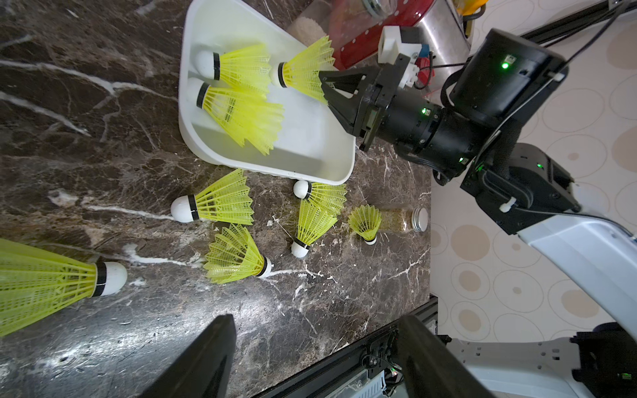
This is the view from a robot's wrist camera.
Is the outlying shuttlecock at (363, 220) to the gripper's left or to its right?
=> right
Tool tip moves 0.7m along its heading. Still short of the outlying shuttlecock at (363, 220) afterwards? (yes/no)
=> No.
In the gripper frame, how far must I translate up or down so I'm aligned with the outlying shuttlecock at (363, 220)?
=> Down: 0.145m.
